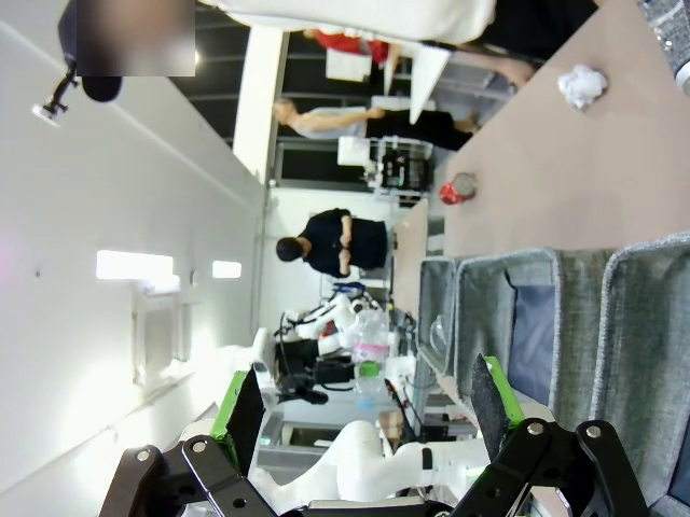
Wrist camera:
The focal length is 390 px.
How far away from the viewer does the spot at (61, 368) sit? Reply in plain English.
Its depth is about 1.68 m.
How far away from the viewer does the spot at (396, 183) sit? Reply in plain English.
Its depth is about 5.00 m.
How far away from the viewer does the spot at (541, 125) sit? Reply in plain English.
Its depth is about 0.49 m.
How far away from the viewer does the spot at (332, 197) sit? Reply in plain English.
Its depth is about 6.30 m.
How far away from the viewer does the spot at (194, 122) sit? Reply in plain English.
Its depth is about 3.39 m.
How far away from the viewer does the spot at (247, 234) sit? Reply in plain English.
Its depth is about 5.59 m.
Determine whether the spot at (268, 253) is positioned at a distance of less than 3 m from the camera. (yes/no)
no
